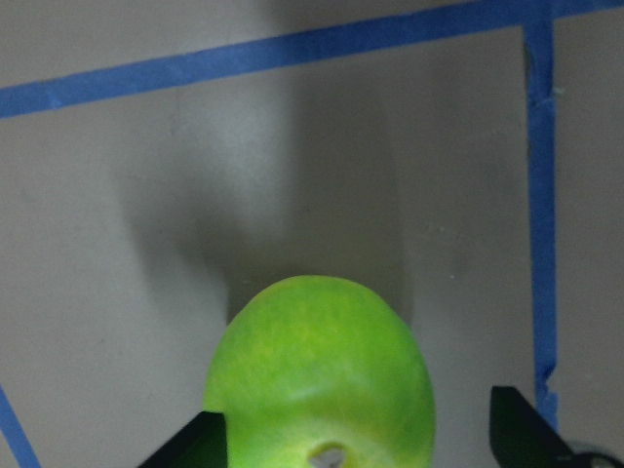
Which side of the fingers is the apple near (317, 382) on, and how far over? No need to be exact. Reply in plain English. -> The side offset from the fingertips to the apple near (317, 382) works out to 1 cm left.
